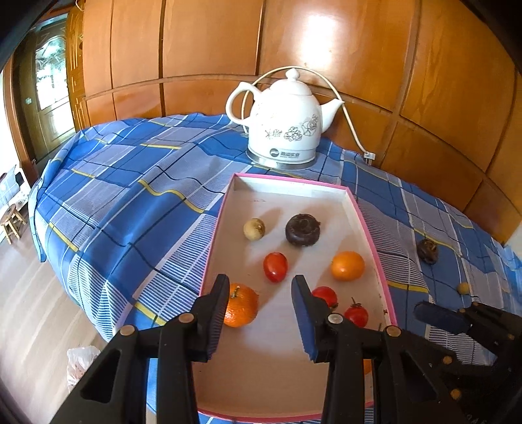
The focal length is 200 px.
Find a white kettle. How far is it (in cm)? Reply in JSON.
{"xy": [287, 127], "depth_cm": 32.3}
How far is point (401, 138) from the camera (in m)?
0.400
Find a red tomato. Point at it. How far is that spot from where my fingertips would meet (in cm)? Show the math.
Where the fingertips would meet: at (258, 279), depth: about 13.1 cm
Red tomato: at (276, 267), depth: about 19.9 cm
Forward = object depth - fingertip depth = 19.9 - 13.1 = 6.8 cm
Right of the fingertips: about 1.7 cm
Down from the fingertips: about 0.6 cm
Total distance = sqrt(forward^2 + right^2 + down^2) = sqrt(6.8^2 + 1.7^2 + 0.6^2) = 7.0 cm
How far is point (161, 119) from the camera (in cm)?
57.2
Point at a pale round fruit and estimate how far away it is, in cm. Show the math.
Location: (253, 229)
Edges: (244, 235), (264, 224)
Size in the image = sqrt((264 - 244)^2 + (235 - 224)^2) = 23 px
Actual size: about 2.7 cm
Depth = focal length * actual size / size in the image = 200 * 2.7 / 23 = 23.5 cm
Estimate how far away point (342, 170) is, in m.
0.403
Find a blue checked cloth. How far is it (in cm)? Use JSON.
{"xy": [130, 195], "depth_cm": 26.9}
